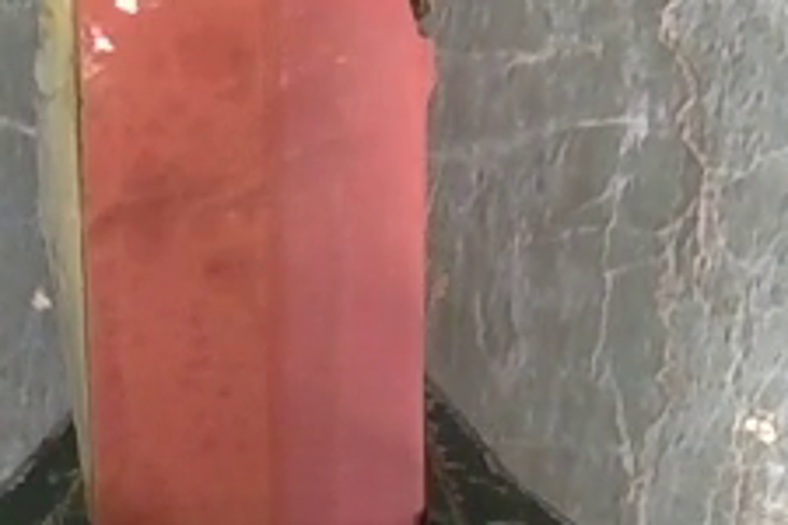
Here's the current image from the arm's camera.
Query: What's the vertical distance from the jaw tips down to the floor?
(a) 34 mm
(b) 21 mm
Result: (a)
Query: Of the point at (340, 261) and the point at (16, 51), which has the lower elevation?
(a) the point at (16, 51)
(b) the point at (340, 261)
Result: (a)
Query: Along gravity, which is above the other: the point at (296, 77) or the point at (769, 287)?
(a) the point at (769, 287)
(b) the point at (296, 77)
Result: (b)
